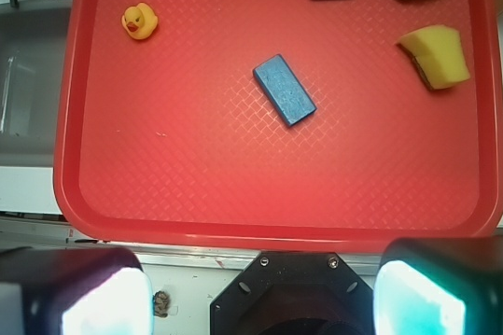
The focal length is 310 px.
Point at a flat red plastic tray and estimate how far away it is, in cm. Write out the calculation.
Position in the image: (276, 199)
Edges: (63, 81), (502, 99)
Size in pixels = sqrt((502 - 63)^2 + (99 - 81)^2) = 439 px
Actual size: about 41.5 cm
Distance from the camera = focal length * actual size / size in pixels = 310 * 41.5 / 439 = 29.3 cm
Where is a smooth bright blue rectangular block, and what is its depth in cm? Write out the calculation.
Position in the image: (285, 90)
Edges: (265, 62), (303, 118)
Size in pixels = sqrt((303 - 265)^2 + (118 - 62)^2) = 68 px
Actual size: about 6.1 cm
Distance from the camera = focal length * actual size / size in pixels = 310 * 6.1 / 68 = 27.8 cm
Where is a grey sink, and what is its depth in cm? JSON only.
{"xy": [10, 104], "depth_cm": 31.8}
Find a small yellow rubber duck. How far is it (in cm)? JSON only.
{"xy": [138, 20], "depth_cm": 28.1}
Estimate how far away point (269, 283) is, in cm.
26.2
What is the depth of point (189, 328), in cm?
28.4
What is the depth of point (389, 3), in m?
0.292
